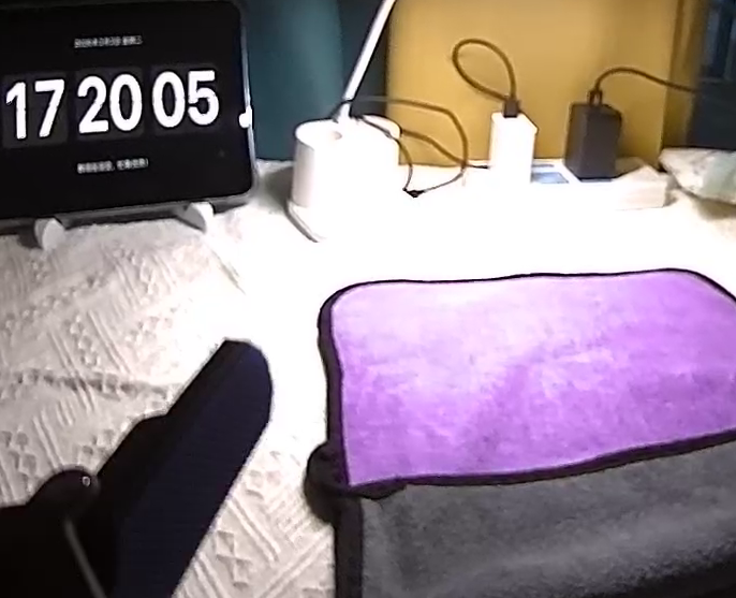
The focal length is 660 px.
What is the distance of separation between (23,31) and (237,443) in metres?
0.520

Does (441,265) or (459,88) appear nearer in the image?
(441,265)

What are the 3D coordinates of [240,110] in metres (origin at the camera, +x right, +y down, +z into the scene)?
(-0.116, -0.159, 0.556)

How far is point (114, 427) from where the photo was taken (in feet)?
1.133

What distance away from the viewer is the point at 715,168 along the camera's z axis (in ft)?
1.790

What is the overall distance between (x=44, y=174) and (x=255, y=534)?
0.360m

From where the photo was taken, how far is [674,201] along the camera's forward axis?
2.004 ft

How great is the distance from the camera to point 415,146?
64.0 cm

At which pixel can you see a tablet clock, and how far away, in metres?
(115, 110), 0.518 metres

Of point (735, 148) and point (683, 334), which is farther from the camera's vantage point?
point (735, 148)

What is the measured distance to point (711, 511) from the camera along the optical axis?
27.4 centimetres

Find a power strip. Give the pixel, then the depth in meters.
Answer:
(642,189), 0.587 meters

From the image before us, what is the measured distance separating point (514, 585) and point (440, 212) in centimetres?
38.9

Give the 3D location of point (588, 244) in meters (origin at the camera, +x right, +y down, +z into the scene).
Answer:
(0.187, -0.045, 0.539)

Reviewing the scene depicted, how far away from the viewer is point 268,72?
23.01 inches

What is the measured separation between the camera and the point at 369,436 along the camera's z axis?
1.145ft

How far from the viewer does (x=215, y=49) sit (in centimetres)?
54.3

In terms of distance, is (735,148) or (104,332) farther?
(735,148)

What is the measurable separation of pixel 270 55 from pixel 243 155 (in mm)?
99
